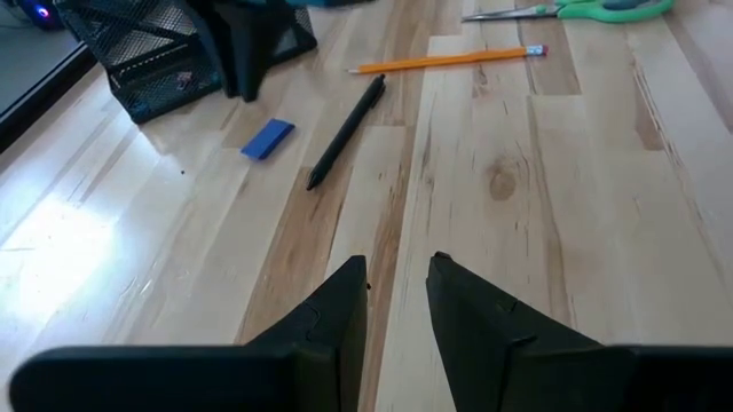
### How far the fingers are from the dark pen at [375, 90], in cm?
25.3 centimetres.

### Which way is the small blue eraser, left or right of the gripper jaws?
Left.

### from the fingertips, is the long orange pencil under 16 centimetres away
No.

